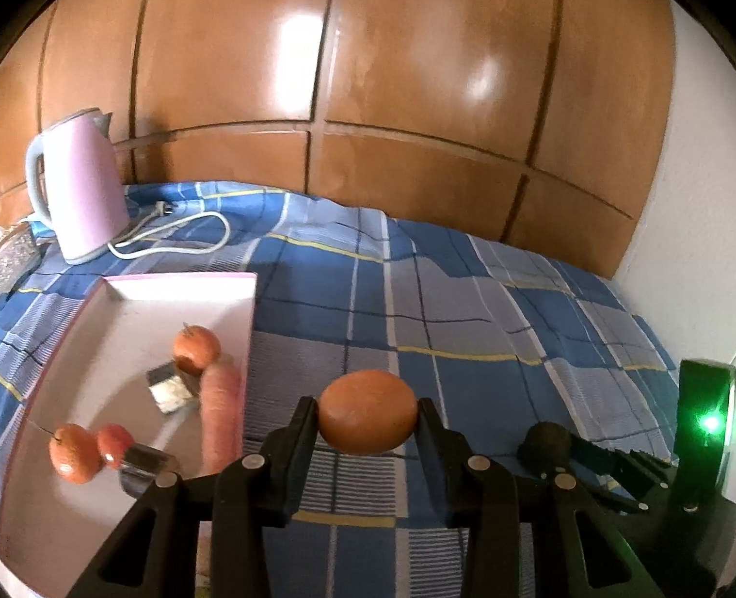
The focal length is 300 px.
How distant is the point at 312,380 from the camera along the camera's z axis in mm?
218

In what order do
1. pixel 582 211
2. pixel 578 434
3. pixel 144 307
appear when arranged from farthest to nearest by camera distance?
pixel 582 211 > pixel 144 307 > pixel 578 434

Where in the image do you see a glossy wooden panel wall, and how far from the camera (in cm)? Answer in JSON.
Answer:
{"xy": [367, 86], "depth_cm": 38.8}

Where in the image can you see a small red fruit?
(115, 440)

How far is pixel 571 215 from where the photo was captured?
0.508m

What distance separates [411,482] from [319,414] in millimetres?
100

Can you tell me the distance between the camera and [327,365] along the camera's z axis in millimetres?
234

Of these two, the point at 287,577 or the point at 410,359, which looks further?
the point at 410,359

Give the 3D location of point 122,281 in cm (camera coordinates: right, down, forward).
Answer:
(-25.8, -2.6, 23.6)

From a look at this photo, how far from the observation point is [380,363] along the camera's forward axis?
24.7 cm

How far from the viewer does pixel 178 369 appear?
168mm

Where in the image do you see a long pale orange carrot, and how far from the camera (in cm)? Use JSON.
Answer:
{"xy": [222, 420], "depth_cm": 14.9}

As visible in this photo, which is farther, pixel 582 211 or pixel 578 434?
pixel 582 211

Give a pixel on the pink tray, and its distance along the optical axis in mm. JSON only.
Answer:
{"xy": [183, 289], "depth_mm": 258}

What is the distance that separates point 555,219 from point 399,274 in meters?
0.409

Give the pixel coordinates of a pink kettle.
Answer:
(84, 187)

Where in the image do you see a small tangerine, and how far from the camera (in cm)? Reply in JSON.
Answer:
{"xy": [196, 348], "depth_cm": 18.2}

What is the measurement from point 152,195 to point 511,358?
2.085ft

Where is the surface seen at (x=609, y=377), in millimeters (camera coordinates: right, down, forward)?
(303, 89, 272)

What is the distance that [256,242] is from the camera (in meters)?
0.350

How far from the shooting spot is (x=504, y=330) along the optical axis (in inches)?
12.31

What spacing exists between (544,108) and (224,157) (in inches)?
22.95

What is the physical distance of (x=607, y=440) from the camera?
18.9 cm
